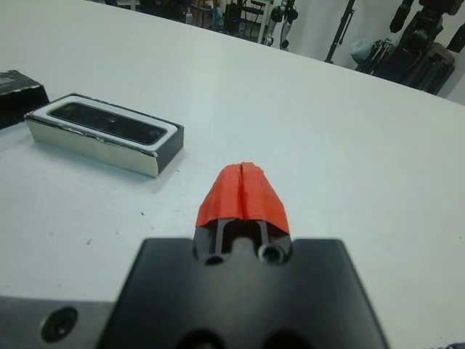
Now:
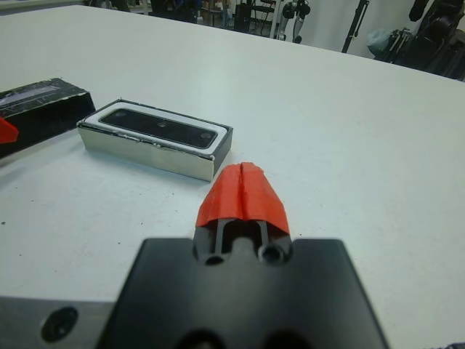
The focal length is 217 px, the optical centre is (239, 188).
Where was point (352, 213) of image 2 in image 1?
[287, 211]
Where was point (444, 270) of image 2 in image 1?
[362, 265]
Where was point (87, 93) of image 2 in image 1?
[41, 86]
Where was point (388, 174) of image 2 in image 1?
[331, 177]
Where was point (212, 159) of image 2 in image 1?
[154, 156]
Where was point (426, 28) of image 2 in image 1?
[405, 40]
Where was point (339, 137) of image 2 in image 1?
[294, 140]
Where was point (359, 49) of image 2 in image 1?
[343, 56]
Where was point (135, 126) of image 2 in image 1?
[83, 120]
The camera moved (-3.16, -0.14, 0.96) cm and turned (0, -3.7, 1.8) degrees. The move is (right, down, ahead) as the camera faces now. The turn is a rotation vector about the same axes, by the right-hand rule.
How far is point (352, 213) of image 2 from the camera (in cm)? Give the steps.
Match in image 1: (287, 211)
Lens distortion: small
With the camera's turn undone = (287, 211) rotated by (0, 3.7, -1.8) degrees = (303, 210)
Shift in x = 303 - 352 = -49 px
Pixels from centre = 303 - 239 = 64 px
Depth = (focal length * move right - pixels from centre * move ahead) / shift = (217 * (-3.16) - 64 * 0.96) / (-49) = (-685.72 - 61.44) / (-49) = -747.16 / (-49) = 15.2 cm
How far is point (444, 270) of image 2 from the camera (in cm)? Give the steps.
Match in image 1: (362, 265)
Lens distortion: small
With the camera's turn undone = (362, 265) rotated by (0, 3.7, -1.8) degrees = (384, 264)
Shift in x = 384 - 444 = -60 px
Pixels from centre = 384 - 239 = 145 px
Depth = (focal length * move right - pixels from centre * move ahead) / shift = (217 * (-3.16) - 145 * 0.96) / (-60) = (-685.72 - 139.2) / (-60) = -824.92 / (-60) = 13.7 cm
